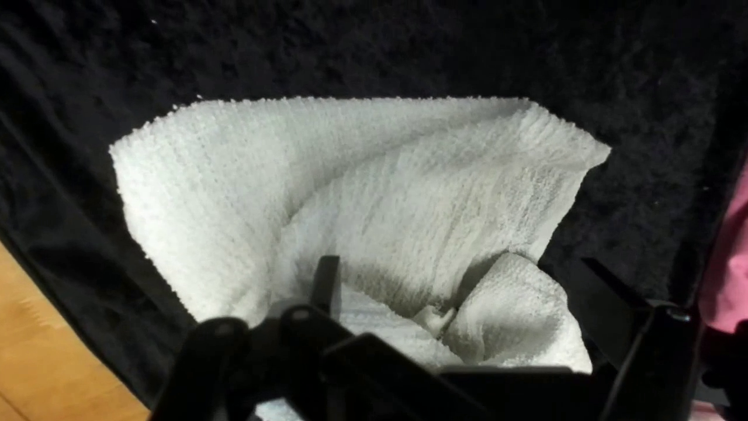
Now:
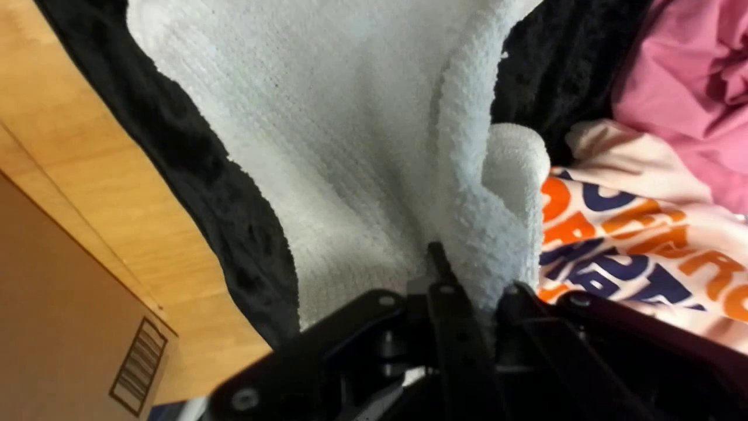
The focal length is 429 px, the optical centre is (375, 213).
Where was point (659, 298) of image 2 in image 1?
out of view
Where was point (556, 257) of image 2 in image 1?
out of view
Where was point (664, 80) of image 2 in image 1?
out of view
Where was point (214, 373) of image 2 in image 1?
out of view
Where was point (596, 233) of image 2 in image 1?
out of view
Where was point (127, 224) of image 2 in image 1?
out of view
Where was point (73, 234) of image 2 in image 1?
out of view
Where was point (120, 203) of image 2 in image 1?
out of view
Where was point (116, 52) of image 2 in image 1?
[132, 328]
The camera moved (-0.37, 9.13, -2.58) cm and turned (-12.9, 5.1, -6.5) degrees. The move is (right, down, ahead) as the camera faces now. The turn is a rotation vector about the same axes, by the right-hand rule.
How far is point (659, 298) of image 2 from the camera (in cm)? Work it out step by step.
Match in image 1: out of view, so can't triangulate
Depth by eye ≈ 25.4 cm
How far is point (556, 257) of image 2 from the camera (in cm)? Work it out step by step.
Match in image 1: out of view, so can't triangulate
Depth by eye ≈ 27.4 cm
